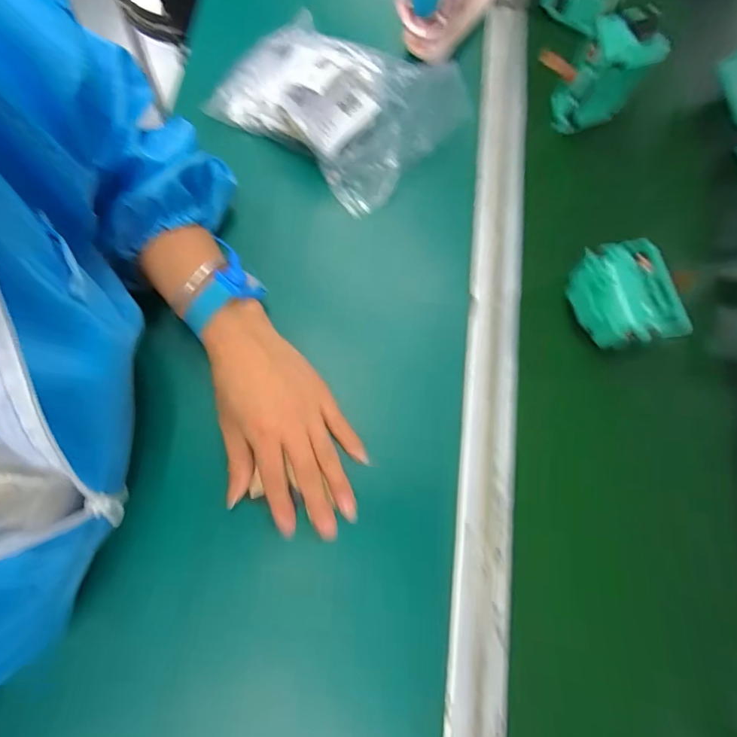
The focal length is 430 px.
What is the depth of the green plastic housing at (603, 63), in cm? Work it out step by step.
Edges: (655, 12), (554, 128)
True span ~ 14.0 cm
Apparent span = sqrt((655 - 554)**2 + (128 - 12)**2) = 154 px
Distance = focal length * true span / apparent span = 430 * 14.0 / 154 = 39.1 cm
